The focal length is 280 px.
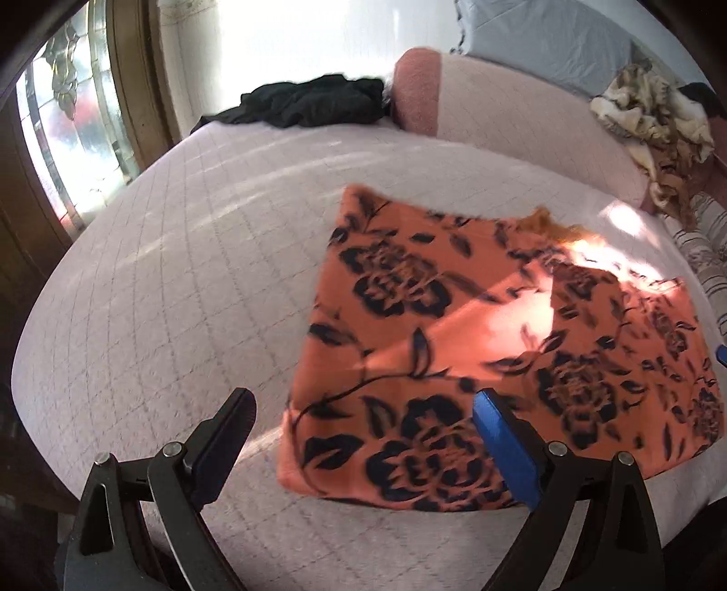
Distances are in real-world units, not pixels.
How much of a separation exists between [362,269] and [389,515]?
15.4 cm

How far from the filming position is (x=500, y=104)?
42.0cm

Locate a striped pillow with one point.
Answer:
[704, 242]

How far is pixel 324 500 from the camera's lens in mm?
124

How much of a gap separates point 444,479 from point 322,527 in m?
0.070

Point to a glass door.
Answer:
[68,122]

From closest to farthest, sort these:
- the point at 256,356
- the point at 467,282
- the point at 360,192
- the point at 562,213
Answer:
the point at 256,356
the point at 467,282
the point at 360,192
the point at 562,213

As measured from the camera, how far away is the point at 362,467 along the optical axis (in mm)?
120

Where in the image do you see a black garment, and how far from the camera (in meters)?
[304, 102], 0.414 meters

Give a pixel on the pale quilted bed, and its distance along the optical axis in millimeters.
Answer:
(181,272), 222 millimeters

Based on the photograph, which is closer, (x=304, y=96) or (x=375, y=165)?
(x=375, y=165)

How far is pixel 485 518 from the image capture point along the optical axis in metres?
0.117

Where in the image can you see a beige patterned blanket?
(654, 113)

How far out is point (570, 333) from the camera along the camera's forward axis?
6.70 inches

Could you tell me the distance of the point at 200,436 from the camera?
7.3 cm

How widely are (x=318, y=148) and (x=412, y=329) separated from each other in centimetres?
37.9

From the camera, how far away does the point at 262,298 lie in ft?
0.672

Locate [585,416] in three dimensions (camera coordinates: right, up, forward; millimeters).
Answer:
(141, -65, 126)

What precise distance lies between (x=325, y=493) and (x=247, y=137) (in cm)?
58.0

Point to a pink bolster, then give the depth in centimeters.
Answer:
(418, 91), 44.9 centimeters

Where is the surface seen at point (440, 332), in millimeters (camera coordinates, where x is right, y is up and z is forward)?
(47, -12, 166)

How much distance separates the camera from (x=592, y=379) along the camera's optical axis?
0.143m
